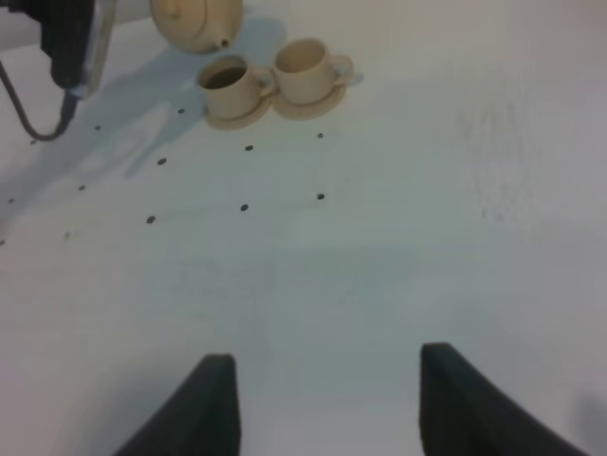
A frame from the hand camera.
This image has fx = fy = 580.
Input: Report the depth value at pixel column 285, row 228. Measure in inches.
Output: Roughly 18.9 inches
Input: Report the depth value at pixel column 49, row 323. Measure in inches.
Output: Roughly 18.5 inches
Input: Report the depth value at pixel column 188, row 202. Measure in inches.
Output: Roughly 20.6 inches
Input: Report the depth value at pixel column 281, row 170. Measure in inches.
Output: Roughly 20.6 inches
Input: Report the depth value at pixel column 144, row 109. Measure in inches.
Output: Roughly 24.8 inches
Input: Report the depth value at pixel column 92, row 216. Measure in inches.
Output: Roughly 21.2 inches
